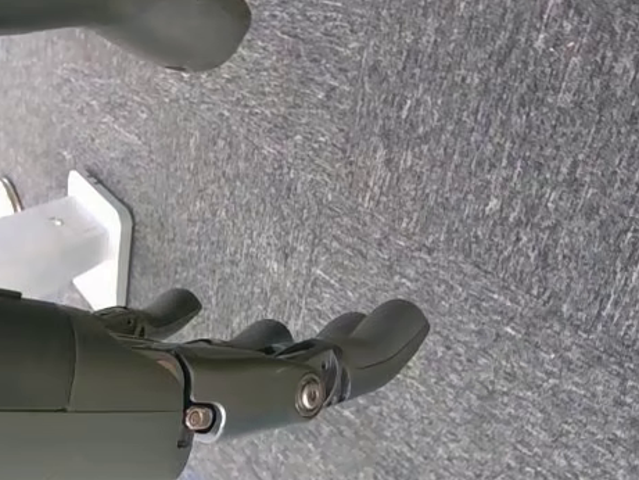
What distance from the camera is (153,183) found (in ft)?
2.765

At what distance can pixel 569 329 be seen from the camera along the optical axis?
49.3 cm

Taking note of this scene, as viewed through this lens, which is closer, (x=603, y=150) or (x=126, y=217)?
(x=603, y=150)

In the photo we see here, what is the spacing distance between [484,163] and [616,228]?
108 mm

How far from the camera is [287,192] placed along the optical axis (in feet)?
2.196

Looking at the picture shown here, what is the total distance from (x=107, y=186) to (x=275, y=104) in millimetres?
399

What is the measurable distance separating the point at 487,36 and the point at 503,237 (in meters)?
0.158

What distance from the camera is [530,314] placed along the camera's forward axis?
1.681 ft

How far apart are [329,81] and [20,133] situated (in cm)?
78.2

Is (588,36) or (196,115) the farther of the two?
(196,115)

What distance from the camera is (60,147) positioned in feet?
3.329

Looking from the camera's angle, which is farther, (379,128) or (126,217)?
(126,217)

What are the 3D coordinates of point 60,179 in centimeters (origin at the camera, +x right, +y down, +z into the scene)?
(-45.2, -10.5, 103.6)

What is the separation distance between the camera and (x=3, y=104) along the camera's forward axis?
1.153 metres

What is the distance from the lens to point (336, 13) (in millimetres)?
581

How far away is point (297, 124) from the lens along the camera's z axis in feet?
2.107

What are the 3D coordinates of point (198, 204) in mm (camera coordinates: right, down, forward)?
(-155, -45, 782)

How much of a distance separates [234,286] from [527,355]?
36.4 centimetres

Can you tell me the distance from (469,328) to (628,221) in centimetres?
16.1

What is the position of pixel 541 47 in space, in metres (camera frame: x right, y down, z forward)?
(0.160, -0.140, 0.464)

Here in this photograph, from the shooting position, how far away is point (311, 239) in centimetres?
65.9
